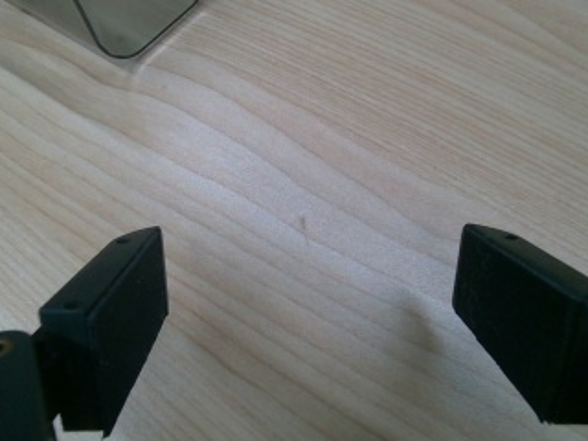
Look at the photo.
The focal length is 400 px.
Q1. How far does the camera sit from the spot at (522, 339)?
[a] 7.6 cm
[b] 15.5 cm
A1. a

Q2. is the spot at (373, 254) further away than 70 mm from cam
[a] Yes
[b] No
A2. a

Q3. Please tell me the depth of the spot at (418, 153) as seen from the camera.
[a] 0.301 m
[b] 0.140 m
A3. b

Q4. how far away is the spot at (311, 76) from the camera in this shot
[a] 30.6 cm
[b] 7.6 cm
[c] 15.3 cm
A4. c

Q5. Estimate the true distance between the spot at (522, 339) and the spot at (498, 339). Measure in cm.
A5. 0.7 cm

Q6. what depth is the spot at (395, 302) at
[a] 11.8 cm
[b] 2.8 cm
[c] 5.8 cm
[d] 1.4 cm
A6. a

